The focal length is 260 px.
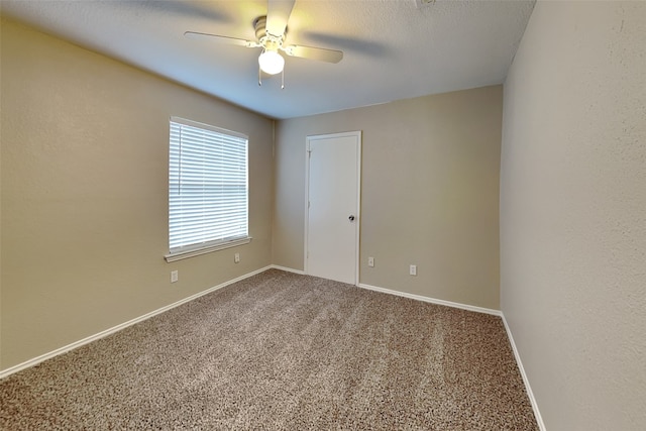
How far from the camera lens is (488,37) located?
6.11ft

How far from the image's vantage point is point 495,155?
267cm

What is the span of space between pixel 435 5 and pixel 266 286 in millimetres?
3213

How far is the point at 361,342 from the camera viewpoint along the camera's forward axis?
2.22 meters

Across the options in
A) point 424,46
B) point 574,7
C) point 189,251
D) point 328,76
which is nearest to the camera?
point 574,7

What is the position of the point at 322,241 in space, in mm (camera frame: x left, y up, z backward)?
(7, -379, -3799)

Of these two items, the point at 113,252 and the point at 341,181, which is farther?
the point at 341,181

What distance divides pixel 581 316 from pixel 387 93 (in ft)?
8.64

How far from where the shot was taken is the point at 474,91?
2.73 meters

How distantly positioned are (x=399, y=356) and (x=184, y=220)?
8.33 ft

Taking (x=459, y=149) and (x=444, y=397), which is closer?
(x=444, y=397)

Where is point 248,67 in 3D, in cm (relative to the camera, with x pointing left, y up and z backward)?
(65, 131, -231)

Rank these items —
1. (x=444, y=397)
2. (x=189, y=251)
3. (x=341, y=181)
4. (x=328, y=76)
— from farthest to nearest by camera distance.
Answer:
(x=341, y=181), (x=189, y=251), (x=328, y=76), (x=444, y=397)

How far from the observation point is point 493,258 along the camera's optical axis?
8.94ft

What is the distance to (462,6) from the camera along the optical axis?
156 cm

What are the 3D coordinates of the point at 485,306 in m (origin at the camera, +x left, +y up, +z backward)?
(-1.71, -0.96, -2.77)

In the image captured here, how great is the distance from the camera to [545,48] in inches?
55.3

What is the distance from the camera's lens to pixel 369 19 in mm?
1689

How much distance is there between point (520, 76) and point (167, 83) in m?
3.14

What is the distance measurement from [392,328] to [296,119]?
3062mm

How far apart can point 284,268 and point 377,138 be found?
2.38m

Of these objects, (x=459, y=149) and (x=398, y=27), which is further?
(x=459, y=149)

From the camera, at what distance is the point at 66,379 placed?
174 centimetres
